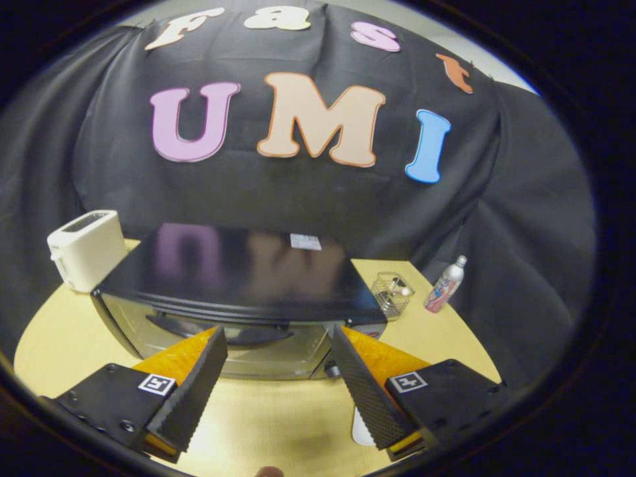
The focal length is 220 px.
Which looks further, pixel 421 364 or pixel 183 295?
pixel 183 295

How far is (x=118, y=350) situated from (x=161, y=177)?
58.2 cm

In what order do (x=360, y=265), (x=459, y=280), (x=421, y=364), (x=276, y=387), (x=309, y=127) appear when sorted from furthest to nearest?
(x=360, y=265) > (x=309, y=127) > (x=459, y=280) > (x=276, y=387) > (x=421, y=364)

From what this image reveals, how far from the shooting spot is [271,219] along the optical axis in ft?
2.201

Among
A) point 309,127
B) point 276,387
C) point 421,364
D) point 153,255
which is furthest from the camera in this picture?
point 309,127

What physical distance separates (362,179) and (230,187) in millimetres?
404

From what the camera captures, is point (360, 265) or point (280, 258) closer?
point (280, 258)

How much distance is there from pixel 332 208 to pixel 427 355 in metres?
0.548

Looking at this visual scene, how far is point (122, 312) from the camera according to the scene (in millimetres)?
145

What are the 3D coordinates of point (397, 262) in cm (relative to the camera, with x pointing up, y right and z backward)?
(-9.5, 29.4, -76.1)

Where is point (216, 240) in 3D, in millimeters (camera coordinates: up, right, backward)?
(-2, -146, -291)

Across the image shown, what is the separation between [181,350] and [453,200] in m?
0.949

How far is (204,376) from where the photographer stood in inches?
2.94

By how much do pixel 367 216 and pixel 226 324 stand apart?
0.633 m

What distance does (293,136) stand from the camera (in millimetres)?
547

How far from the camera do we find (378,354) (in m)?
0.098

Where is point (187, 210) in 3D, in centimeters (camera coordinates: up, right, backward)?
(10.9, -41.1, -60.0)

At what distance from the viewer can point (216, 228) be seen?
1.071 feet

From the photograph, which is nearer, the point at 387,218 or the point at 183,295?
the point at 183,295

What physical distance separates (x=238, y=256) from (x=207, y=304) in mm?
102

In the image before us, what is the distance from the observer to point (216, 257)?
249 millimetres

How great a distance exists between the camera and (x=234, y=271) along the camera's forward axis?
23.3 centimetres

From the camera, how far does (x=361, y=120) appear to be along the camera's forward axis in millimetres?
551
